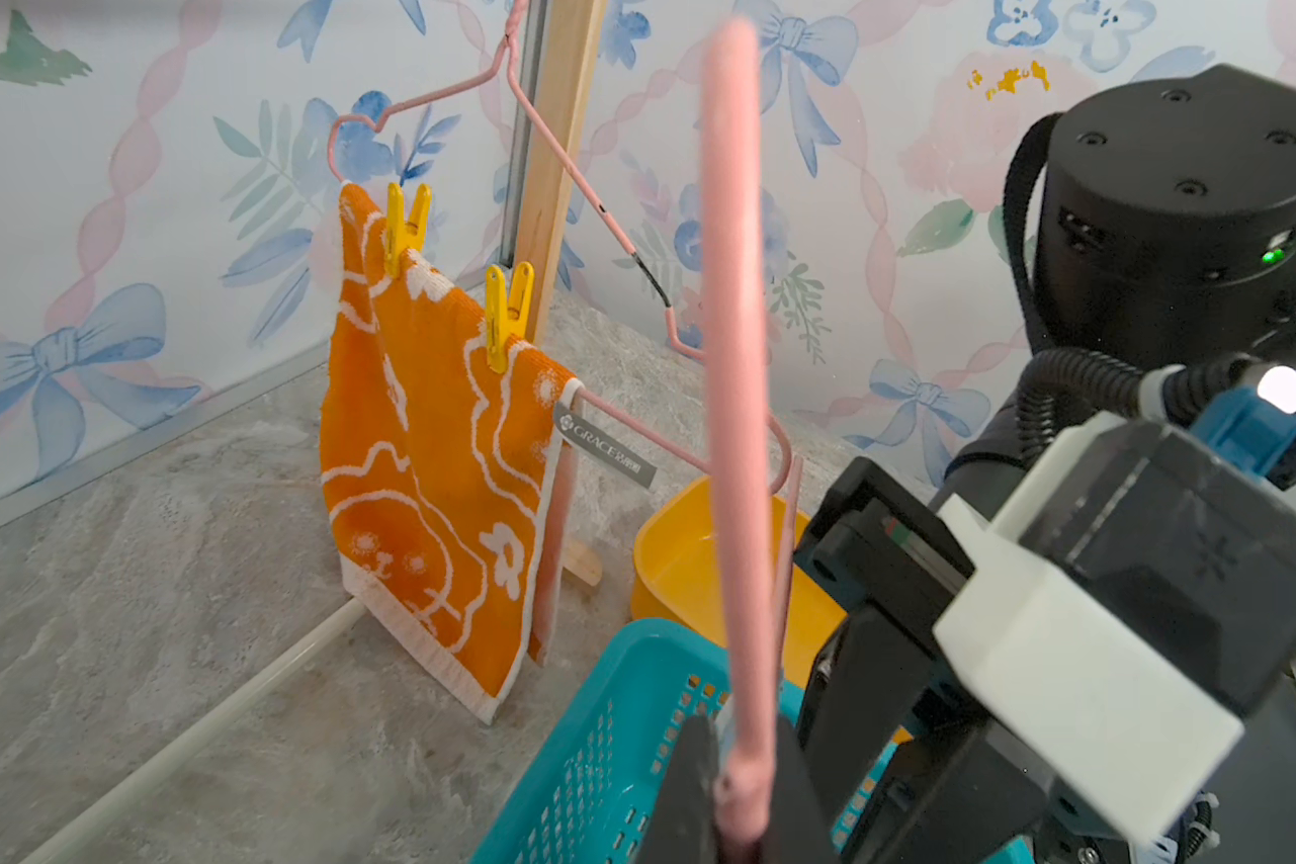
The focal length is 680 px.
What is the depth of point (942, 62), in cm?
67.9
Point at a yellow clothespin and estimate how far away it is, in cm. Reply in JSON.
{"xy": [505, 301], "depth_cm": 35.5}
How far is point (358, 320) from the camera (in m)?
0.438
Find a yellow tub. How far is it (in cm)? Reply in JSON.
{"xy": [681, 571], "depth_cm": 57.9}
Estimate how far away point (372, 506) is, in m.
0.477
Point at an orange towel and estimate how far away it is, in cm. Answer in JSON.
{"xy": [444, 461], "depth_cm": 42.1}
